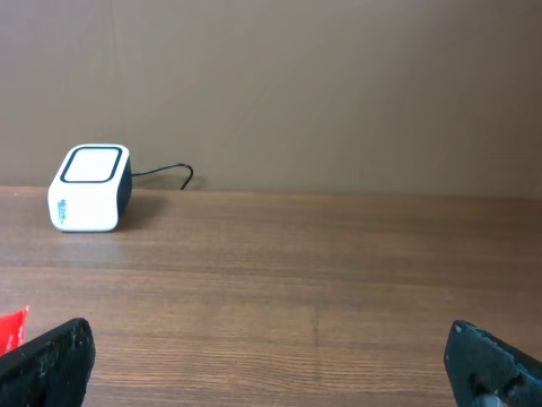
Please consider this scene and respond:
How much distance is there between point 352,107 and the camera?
0.57 m

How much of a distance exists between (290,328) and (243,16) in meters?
0.43

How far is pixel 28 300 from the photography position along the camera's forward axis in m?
0.37

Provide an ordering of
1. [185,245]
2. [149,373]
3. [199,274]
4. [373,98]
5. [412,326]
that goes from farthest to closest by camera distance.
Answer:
1. [373,98]
2. [185,245]
3. [199,274]
4. [412,326]
5. [149,373]

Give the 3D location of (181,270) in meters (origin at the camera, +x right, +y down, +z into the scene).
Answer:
(-0.103, 0.077, 0.422)

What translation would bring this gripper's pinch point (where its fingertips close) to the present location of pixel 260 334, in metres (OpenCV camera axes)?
(-0.009, 0.087, 0.246)

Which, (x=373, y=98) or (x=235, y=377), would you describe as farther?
(x=373, y=98)

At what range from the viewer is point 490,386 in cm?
7.7

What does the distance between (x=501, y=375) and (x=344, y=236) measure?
1.430 feet

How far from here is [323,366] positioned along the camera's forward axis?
1.021 feet

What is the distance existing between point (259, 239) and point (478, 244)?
0.986 ft

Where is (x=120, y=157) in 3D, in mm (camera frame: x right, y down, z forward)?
(-217, -66, 525)

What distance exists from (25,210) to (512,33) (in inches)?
29.96

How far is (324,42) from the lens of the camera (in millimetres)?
534

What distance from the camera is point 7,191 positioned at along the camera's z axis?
595 mm

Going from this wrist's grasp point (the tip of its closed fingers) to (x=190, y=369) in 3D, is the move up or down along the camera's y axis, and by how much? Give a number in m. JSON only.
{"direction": "down", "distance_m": 0.103}

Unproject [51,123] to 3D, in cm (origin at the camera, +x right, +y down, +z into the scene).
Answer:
(-35.6, -12.9, 58.9)

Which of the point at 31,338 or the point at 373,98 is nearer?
the point at 31,338

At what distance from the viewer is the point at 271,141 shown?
1.966ft

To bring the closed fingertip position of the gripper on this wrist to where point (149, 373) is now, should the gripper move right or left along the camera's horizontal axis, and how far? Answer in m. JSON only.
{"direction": "left", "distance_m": 0.099}

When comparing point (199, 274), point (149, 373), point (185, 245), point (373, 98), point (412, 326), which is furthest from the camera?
point (373, 98)

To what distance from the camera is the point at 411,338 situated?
343 millimetres

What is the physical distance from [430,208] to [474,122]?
0.15 metres

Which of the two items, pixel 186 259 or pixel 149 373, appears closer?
pixel 149 373

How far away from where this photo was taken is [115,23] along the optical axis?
524 millimetres

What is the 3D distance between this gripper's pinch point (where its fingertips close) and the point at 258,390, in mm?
223

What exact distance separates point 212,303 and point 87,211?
0.745 ft
